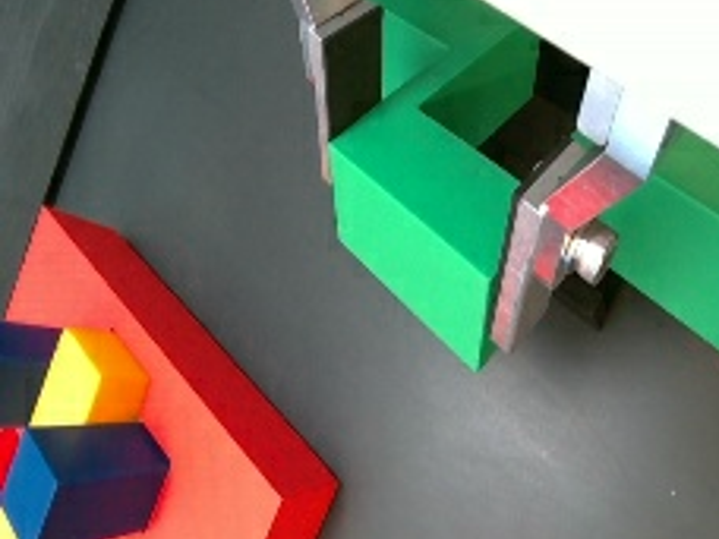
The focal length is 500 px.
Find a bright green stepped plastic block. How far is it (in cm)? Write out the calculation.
Location: (417, 206)
Edge pixels: (331, 147), (512, 176)
Span in pixels = sqrt((512 - 331)^2 + (176 - 147)^2) = 183 px
Actual span: about 5.7 cm
Distance = focal length * actual span / span in pixels = 500 * 5.7 / 183 = 15.6 cm
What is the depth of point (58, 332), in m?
0.275
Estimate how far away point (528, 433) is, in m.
0.228
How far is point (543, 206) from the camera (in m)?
0.107
